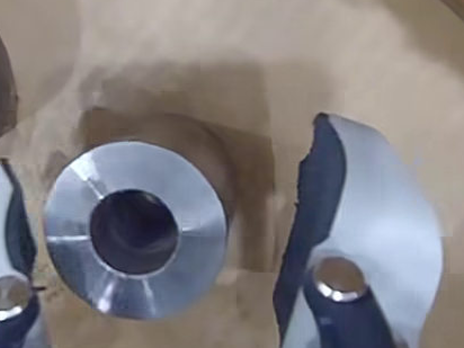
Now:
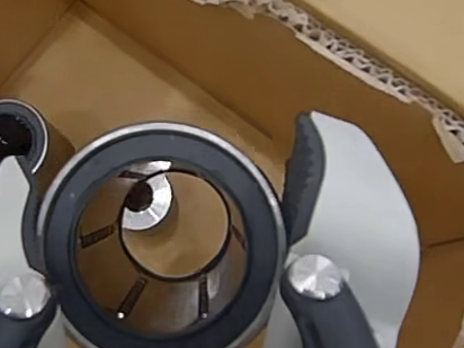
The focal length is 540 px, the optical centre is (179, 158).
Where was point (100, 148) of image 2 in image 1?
moved
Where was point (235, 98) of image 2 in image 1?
out of view
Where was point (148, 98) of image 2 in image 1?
out of view
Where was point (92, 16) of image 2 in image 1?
out of view
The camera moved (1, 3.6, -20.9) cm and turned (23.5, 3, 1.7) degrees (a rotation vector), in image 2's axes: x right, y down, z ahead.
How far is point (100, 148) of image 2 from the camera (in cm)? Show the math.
In image 1: it moved, so can't triangulate
Depth by eye ≈ 10.4 cm
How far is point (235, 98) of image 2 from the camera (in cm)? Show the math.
In image 1: out of view, so can't triangulate
Depth by eye ≈ 33.3 cm
